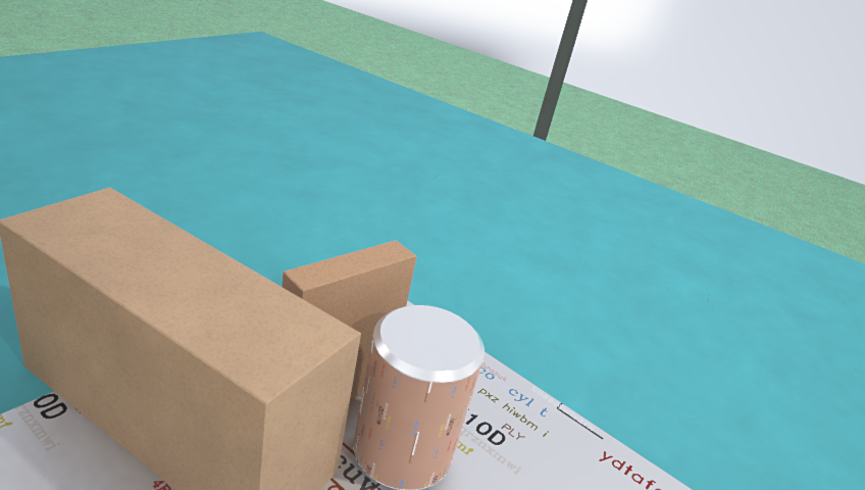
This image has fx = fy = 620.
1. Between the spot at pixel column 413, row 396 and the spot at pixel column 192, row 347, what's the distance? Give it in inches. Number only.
5.2
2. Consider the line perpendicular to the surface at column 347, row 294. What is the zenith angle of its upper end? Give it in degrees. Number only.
90
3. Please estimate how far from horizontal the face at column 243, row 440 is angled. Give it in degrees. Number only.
90
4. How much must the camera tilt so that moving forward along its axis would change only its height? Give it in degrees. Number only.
60
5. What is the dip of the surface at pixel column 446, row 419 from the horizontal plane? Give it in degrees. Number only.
90
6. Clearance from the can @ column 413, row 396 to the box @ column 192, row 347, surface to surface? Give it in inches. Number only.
0.6
